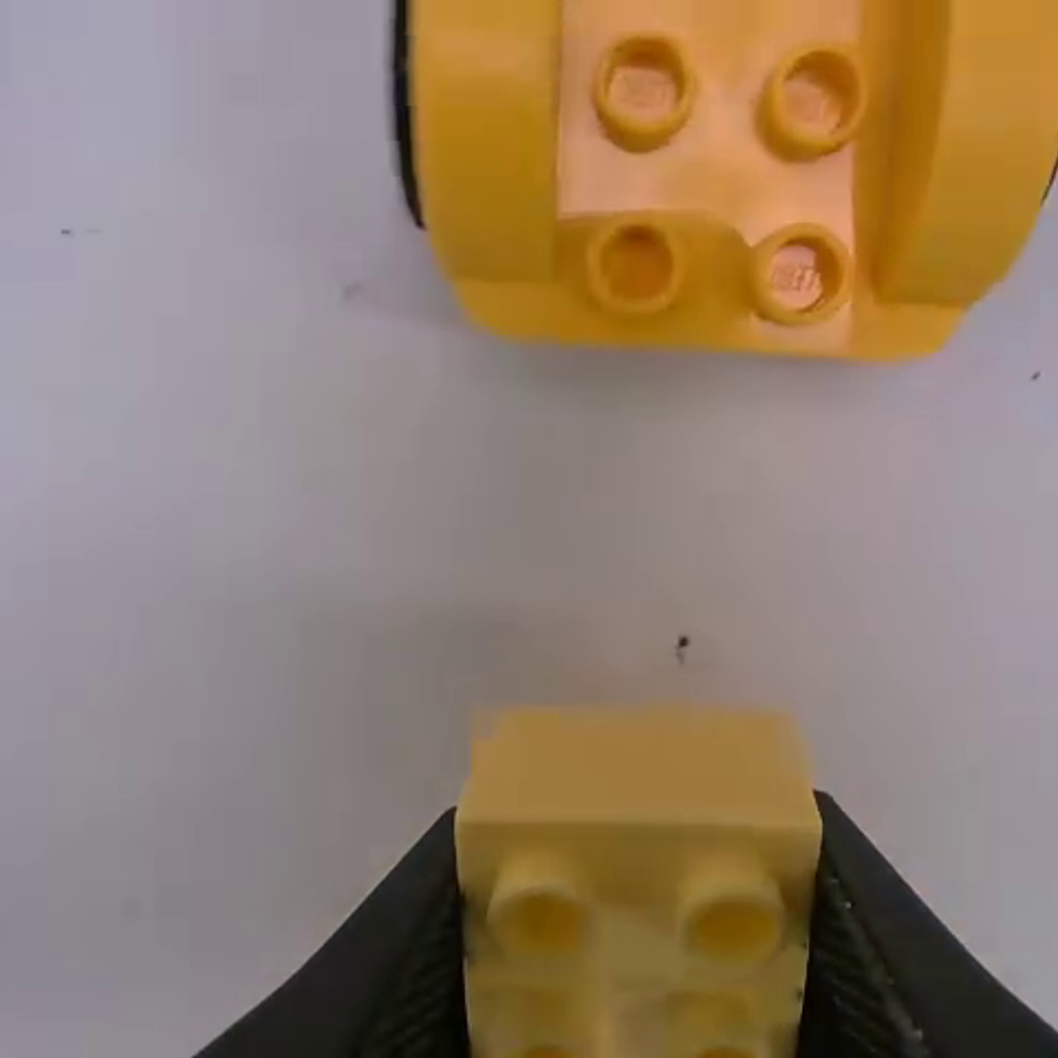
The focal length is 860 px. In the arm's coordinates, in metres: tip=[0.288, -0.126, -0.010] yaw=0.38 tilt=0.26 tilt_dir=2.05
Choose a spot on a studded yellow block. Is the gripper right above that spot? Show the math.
Studded yellow block: pixel (635, 891)
Where the gripper would land: (636, 849)
Error right in the image ≈ 0.000 m
Error up in the image ≈ 0.006 m (measured parallel to the ground, though from here the point appears below the landing spot)
Image right, in the arm's axes = (cos(yaw), sin(yaw)) = (cos(0.38), sin(0.38)) = (0.929, 0.371)
Image up, in the arm's axes = (-sin(yaw), cos(yaw)) = (-0.371, 0.929)
Move = error right × image right + error up × image up = 0.000 × (0.929, 0.371) + 0.006 × (-0.371, 0.929) = (-0.002, 0.006) m
Target = tip + move = (0.288, -0.126) + (-0.002, 0.006) = (0.286, -0.120) m
Distance to move = √((-0.002)² + 0.006²) = 0.006 m
Lined up (within 0.02 m)? 0.006 < 0.02, so yes
